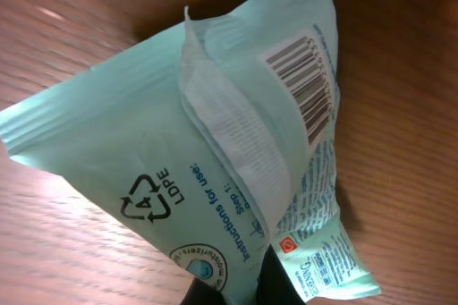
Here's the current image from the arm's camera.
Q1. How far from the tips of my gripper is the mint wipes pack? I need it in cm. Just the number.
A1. 4.7

